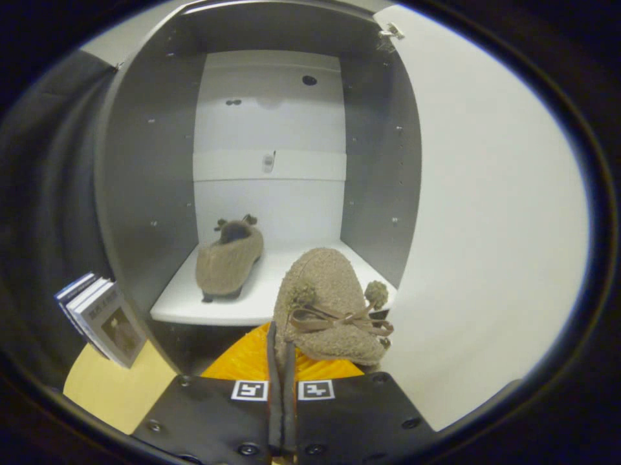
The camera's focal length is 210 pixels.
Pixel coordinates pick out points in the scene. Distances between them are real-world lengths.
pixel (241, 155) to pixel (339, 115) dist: 0.251 meters
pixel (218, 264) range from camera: 0.226 meters
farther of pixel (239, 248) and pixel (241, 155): pixel (241, 155)
